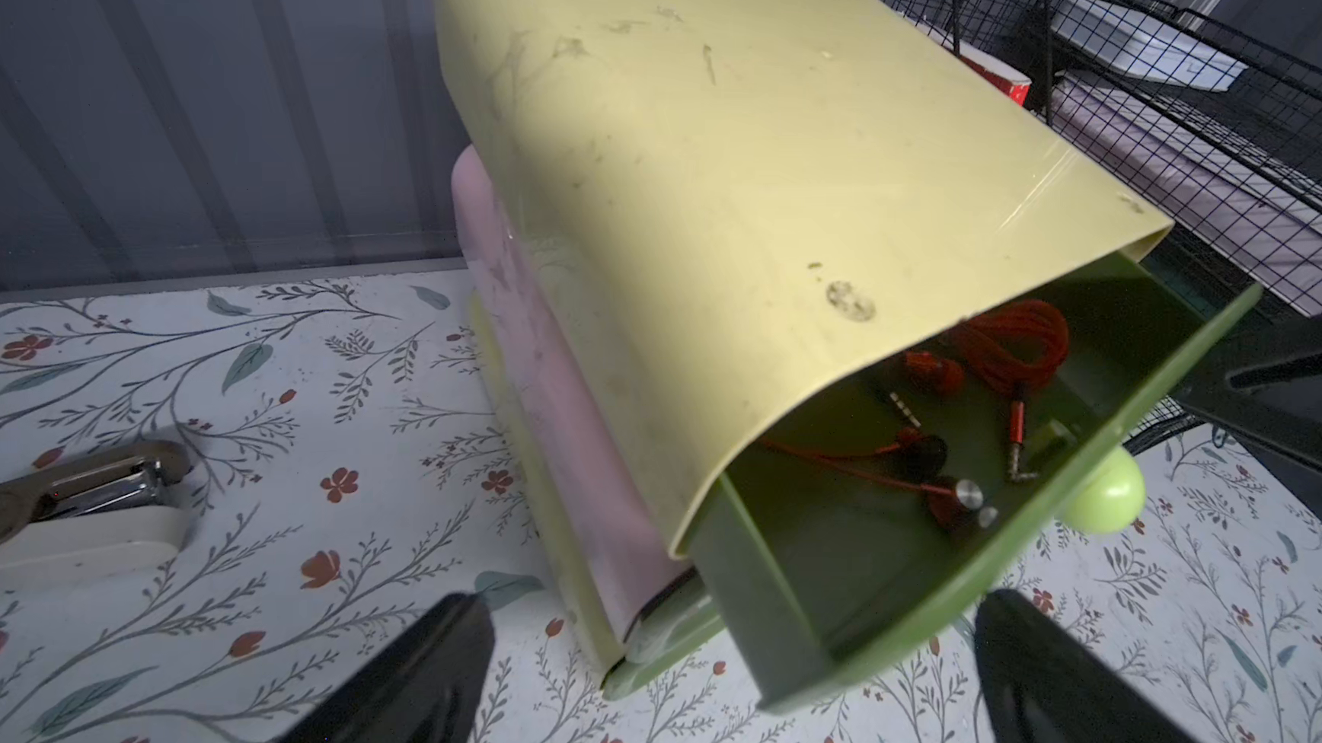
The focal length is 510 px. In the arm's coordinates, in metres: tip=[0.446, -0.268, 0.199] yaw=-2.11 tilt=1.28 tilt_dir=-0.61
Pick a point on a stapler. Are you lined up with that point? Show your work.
Stapler: pixel (118, 537)
Where the gripper would land if lowered vertically: (723, 617)
Offset right in the picture ≈ -0.215 m
Offset up in the picture ≈ 0.060 m
Picture right, in the arm's axes = (cos(yaw), sin(yaw)) = (cos(-2.11), sin(-2.11)) = (-0.513, -0.858)
Picture up, in the arm's axes = (-sin(yaw), cos(yaw)) = (0.858, -0.513)
Move = offset right × picture right + offset up × picture up = -0.215 × (-0.513, -0.858) + 0.060 × (0.858, -0.513) = (0.162, 0.154) m
New position = tip + move = (0.446, -0.268) + (0.162, 0.154) = (0.608, -0.114) m
Distance to move = √(0.162² + 0.154²) = 0.224 m
Lined up (within 0.02 m)? 0.224 ≥ 0.02, so no
